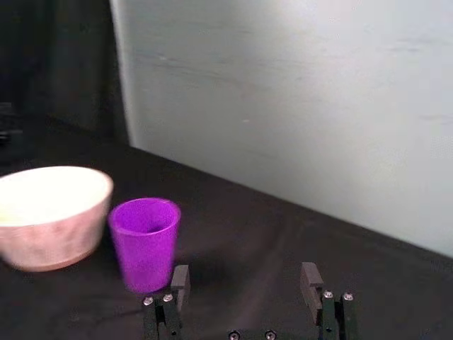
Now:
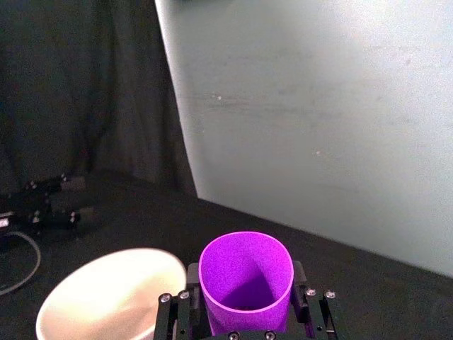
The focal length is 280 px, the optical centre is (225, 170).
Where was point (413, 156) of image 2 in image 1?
[320, 131]
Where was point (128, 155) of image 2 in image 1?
[62, 103]
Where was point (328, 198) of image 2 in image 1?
[251, 163]
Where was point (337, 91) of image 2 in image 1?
[268, 67]
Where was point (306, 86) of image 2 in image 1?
[242, 58]
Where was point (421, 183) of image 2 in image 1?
[323, 154]
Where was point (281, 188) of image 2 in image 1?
[212, 152]
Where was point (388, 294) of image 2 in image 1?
[276, 220]
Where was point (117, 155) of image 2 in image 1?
[49, 102]
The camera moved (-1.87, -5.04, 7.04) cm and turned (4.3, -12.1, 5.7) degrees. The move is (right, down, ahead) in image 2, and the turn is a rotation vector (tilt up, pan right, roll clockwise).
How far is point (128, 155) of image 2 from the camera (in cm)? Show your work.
In image 1: (62, 103)
Lens distortion: small
With the camera's turn undone = (62, 103) rotated by (-4.3, 12.1, -5.7) degrees = (131, 142)
Disparity in y = 142 - 155 = -13 px
Pixels from centre = 142 - 170 = -28 px
Depth = (focal length * move down - pixels from centre * move ahead) / disparity = (280 * (-5.04) - (-28) * 7.04) / (-13) = (-1411.2 - (-197.12)) / (-13) = -1214.08 / (-13) = 93.4 cm
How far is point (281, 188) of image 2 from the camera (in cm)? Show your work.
In image 1: (212, 152)
Lens distortion: small
With the camera's turn undone = (212, 152) rotated by (-4.3, 12.1, -5.7) degrees = (271, 171)
Disparity in y = 171 - 188 = -17 px
Pixels from centre = 171 - 170 = 1 px
Depth = (focal length * move down - pixels from centre * move ahead) / disparity = (280 * (-5.04) - 1 * 7.04) / (-17) = (-1411.2 - 7.04) / (-17) = -1418.24 / (-17) = 83.4 cm
